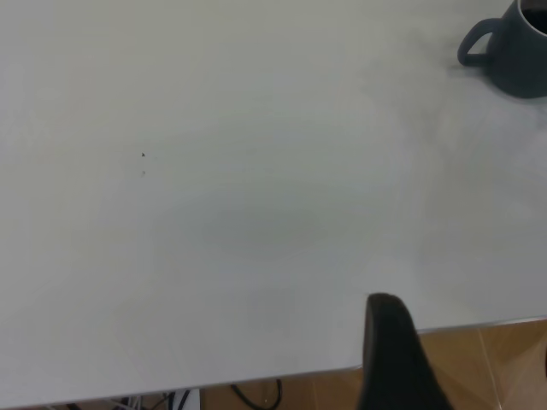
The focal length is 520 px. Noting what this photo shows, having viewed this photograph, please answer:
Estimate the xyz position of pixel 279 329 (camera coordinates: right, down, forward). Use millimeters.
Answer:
(0, 109, 481)

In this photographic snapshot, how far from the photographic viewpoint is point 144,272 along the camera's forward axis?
507 millimetres

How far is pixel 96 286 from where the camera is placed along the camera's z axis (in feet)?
1.65

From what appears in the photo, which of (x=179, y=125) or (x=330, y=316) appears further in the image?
(x=179, y=125)

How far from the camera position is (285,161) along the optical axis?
0.55 meters

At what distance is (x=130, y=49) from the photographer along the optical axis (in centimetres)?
61.9

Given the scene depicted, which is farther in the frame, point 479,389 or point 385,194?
point 479,389

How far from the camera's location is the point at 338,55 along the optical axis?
2.000 ft

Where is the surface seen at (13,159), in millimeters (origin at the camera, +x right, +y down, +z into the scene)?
(-282, -55, 561)

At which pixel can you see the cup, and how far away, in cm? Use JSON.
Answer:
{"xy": [513, 51], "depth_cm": 52.2}

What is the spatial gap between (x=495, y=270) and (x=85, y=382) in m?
0.39

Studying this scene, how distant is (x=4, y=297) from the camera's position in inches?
19.64

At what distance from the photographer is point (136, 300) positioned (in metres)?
0.49

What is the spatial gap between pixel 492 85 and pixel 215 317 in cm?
39.3

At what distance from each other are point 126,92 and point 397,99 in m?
0.30

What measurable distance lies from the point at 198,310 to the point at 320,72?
30.2 centimetres

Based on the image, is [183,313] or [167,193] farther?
[167,193]

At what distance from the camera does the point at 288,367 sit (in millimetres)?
467
